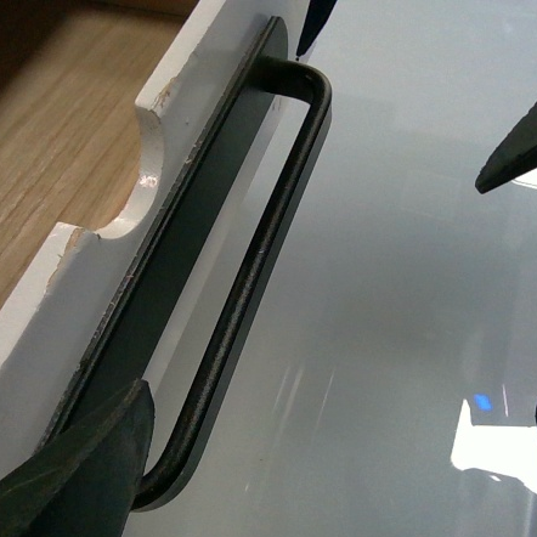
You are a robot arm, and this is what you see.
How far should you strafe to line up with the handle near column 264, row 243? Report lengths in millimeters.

Seen from the wrist camera, the handle near column 264, row 243 is offset from the fingertips by 19 mm to the left.

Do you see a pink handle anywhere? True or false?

False

